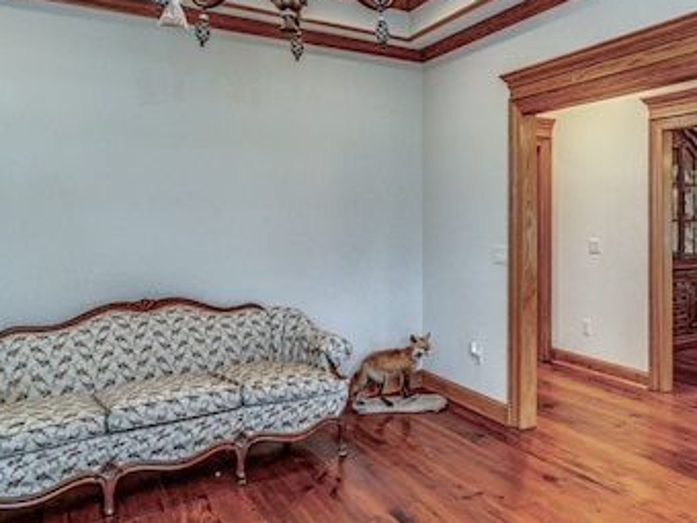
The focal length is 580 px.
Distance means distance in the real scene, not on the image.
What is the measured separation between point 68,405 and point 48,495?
445 millimetres

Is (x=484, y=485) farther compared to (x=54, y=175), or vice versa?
(x=54, y=175)

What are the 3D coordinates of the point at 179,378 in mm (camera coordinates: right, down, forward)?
(-959, 677, 3656)

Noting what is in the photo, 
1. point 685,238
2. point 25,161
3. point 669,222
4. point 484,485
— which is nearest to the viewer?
point 484,485

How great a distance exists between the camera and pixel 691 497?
2.80m

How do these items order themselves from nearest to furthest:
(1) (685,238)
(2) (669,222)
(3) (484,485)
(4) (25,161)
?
(3) (484,485) → (4) (25,161) → (2) (669,222) → (1) (685,238)

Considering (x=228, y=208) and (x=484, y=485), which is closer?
(x=484, y=485)

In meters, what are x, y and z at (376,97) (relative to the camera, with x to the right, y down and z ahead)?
(0.25, -1.36, 4.71)

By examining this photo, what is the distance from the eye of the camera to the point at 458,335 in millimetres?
4504

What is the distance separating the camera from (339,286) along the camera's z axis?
4.66m

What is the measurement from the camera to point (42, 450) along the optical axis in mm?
3012

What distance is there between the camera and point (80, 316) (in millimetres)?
3878

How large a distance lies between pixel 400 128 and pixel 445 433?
247cm

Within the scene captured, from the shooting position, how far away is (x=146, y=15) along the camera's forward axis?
154 inches

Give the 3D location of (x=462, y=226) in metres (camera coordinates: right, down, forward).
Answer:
(0.90, -0.28, 4.39)

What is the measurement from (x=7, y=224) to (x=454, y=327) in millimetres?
3033

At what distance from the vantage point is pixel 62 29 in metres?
3.80

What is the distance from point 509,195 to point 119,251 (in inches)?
102

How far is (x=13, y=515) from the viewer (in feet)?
10.7

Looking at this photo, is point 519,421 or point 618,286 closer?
point 519,421

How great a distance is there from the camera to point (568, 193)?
17.9 ft

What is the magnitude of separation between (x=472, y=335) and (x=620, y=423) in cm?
122

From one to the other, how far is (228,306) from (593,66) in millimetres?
2899
